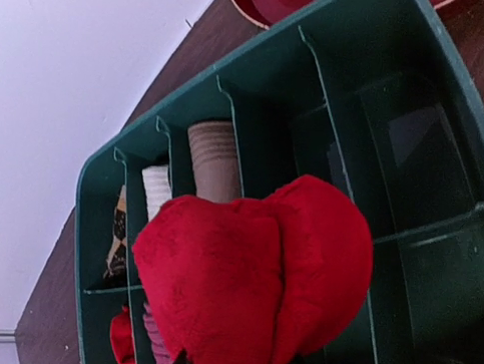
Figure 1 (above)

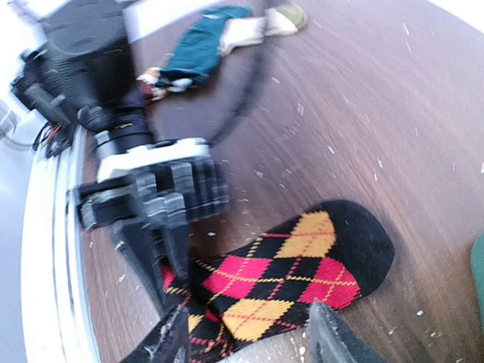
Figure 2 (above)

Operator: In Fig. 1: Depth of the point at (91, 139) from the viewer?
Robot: 43.9 cm.
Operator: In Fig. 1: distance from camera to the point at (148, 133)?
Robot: The camera is 25.1 cm from the point at (148, 133).
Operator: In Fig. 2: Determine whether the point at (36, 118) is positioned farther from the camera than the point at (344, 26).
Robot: Yes
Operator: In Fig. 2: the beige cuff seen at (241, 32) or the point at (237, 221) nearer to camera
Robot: That would be the point at (237, 221).
